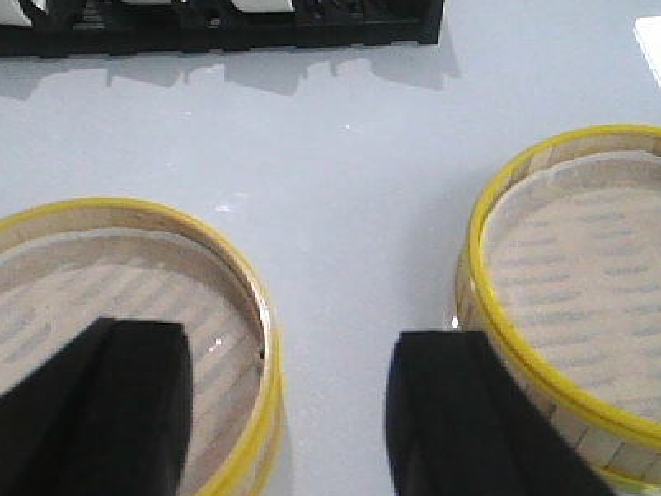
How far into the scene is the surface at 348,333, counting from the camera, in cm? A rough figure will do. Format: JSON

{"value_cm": 51}

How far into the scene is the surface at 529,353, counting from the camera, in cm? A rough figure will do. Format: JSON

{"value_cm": 43}

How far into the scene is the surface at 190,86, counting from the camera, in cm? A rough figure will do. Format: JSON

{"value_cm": 64}

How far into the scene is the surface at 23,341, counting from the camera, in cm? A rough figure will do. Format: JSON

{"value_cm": 48}

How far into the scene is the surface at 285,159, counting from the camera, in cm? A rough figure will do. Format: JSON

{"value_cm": 60}

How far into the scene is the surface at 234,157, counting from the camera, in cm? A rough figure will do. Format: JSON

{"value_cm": 60}

